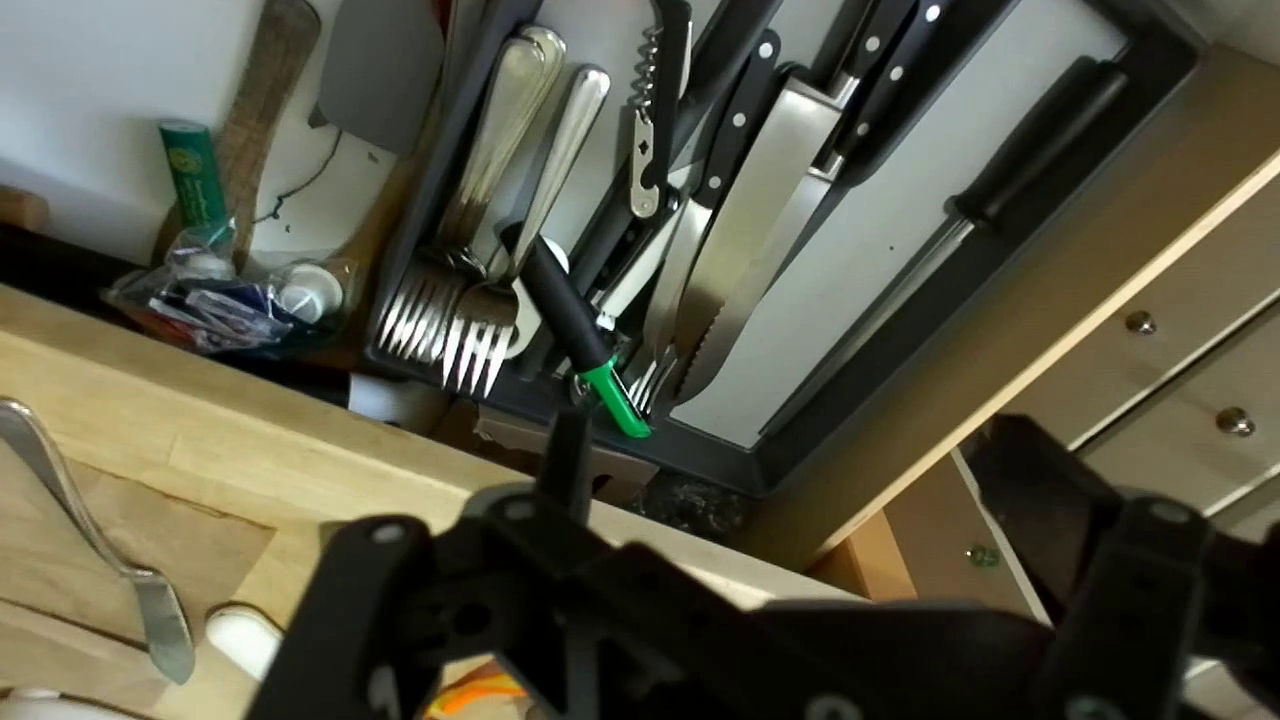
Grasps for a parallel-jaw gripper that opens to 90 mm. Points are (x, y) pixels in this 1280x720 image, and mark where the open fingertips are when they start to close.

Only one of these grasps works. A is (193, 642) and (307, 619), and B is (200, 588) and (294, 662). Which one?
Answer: B

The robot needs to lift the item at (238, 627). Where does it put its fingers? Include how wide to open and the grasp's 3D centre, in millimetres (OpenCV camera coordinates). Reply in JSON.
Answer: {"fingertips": [[197, 591], [280, 670]], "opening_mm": 81, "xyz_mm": [-219, 147, 399]}

